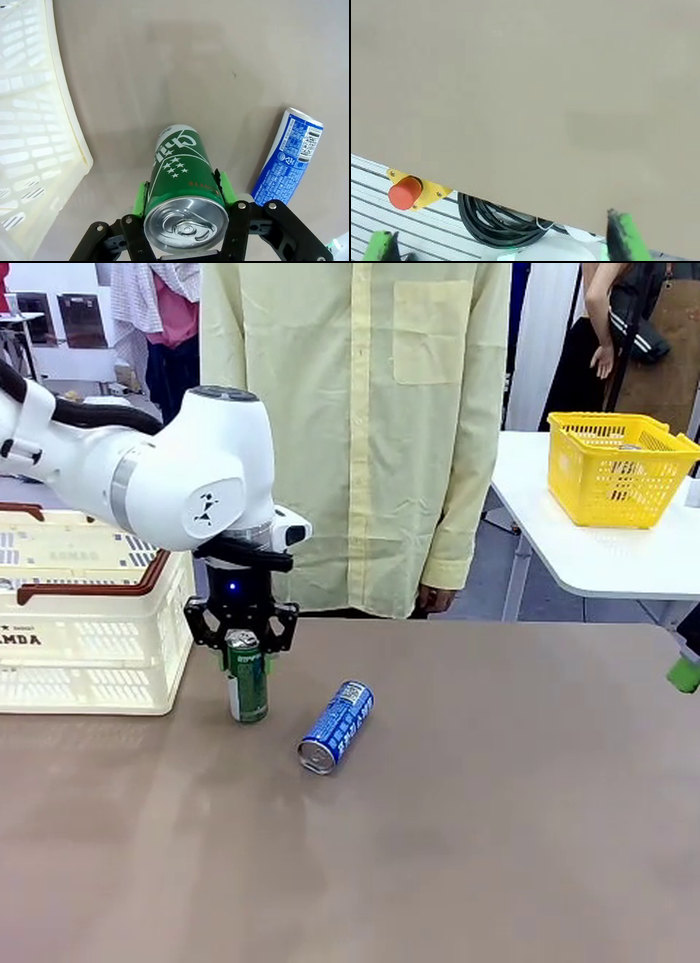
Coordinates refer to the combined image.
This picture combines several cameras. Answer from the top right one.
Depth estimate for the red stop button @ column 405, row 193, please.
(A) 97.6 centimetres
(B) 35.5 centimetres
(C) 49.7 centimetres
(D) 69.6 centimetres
(C)
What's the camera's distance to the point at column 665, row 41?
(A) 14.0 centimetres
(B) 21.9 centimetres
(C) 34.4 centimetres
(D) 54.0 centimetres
(C)
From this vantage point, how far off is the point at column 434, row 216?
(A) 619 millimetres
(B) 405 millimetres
(A)
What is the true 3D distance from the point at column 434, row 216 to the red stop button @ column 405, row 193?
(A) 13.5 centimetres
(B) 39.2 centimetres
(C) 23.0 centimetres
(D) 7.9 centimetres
(A)
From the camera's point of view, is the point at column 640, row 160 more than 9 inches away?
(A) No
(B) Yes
(B)
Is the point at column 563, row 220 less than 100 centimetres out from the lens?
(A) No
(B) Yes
(B)
